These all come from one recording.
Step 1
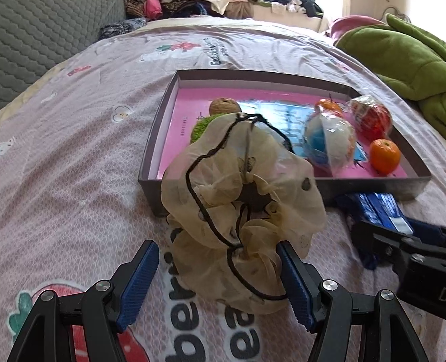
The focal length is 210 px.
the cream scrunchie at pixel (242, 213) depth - 11.2cm
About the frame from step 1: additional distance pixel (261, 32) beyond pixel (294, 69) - 25.1cm
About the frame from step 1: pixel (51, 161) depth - 16.9cm
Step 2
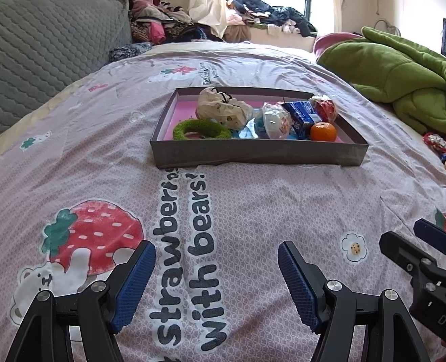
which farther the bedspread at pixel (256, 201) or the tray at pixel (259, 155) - the tray
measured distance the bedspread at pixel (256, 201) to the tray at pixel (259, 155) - 7.3cm
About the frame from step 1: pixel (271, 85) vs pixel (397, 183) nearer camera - pixel (397, 183)
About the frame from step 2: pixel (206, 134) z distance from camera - 29.6cm
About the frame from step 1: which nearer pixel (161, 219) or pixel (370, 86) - pixel (161, 219)
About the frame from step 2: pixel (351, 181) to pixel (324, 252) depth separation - 7.3cm
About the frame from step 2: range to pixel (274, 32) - 225.5cm
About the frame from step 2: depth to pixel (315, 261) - 15.5cm
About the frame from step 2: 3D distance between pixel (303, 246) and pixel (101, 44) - 140.2cm
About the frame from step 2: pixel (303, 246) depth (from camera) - 16.5cm
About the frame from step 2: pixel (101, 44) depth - 90.4cm
